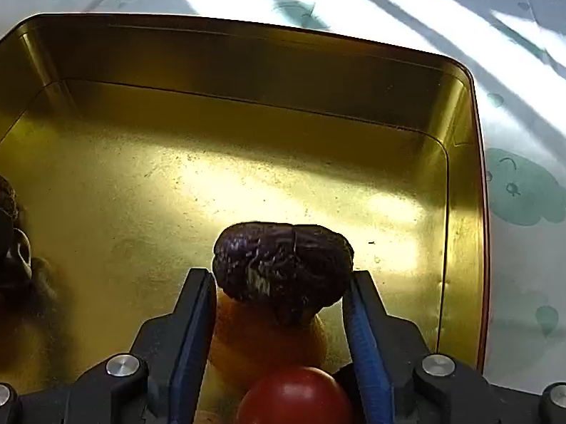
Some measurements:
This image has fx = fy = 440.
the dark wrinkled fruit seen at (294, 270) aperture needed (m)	0.035
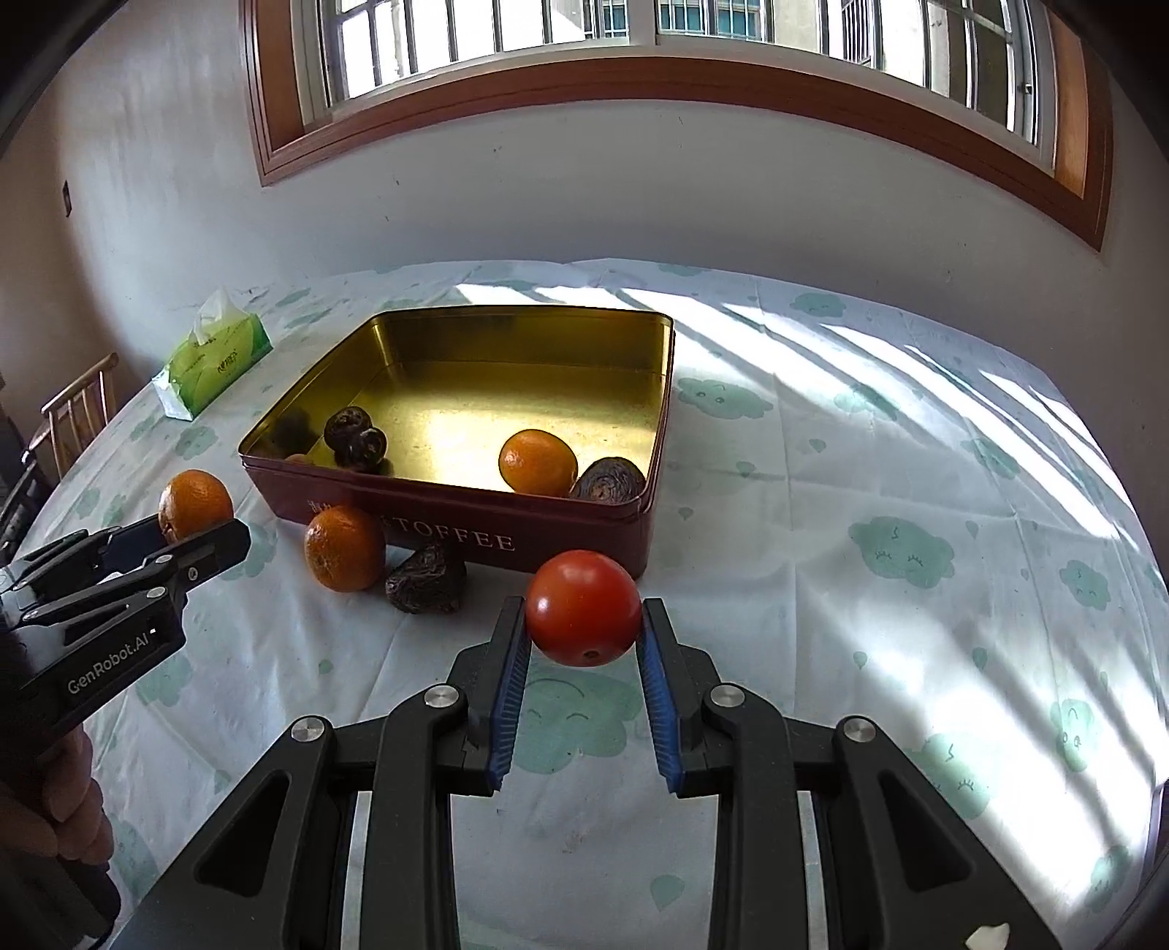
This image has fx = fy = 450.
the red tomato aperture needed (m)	0.029
